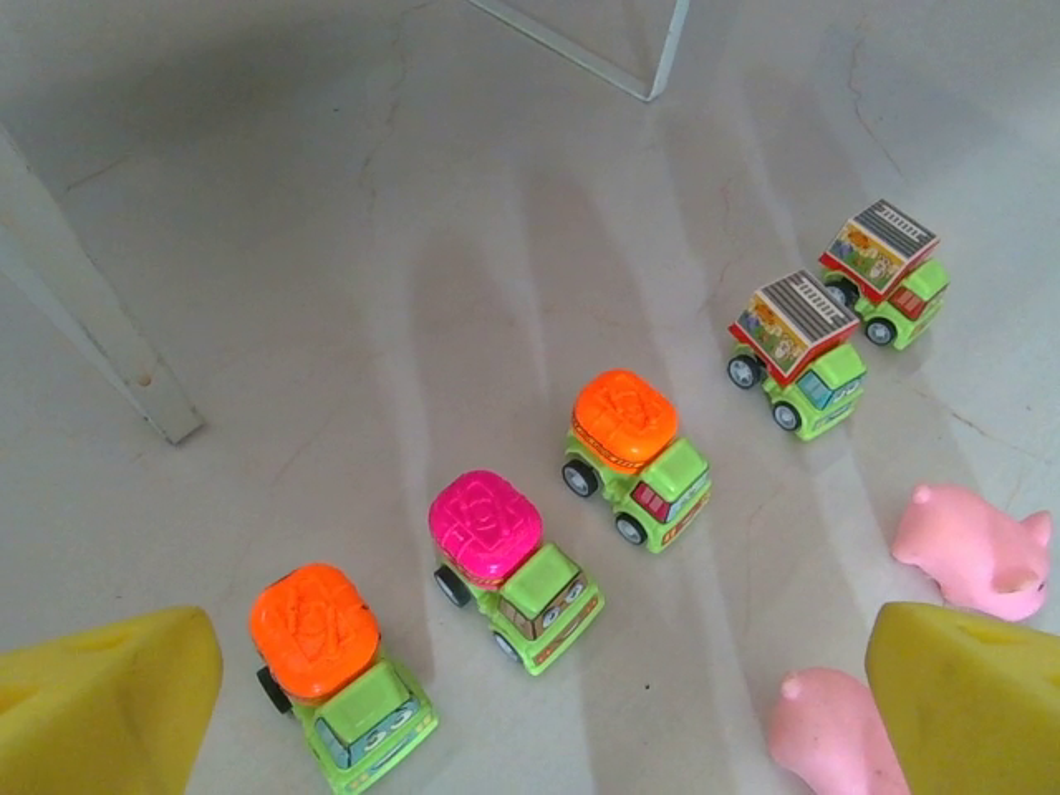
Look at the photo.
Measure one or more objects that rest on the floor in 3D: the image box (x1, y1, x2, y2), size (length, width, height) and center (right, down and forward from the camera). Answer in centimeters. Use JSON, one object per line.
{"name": "green toy truck", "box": [429, 470, 605, 676], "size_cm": [5.0, 2.8, 3.4], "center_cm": [-0.7, 4.9, 18.0]}
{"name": "green toy truck", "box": [561, 369, 712, 553], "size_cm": [4.7, 2.8, 3.6], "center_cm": [3.2, 2.2, 20.2]}
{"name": "green toy truck", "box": [727, 270, 866, 441], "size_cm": [4.7, 2.9, 3.7], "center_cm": [9.6, -1.2, 23.2]}

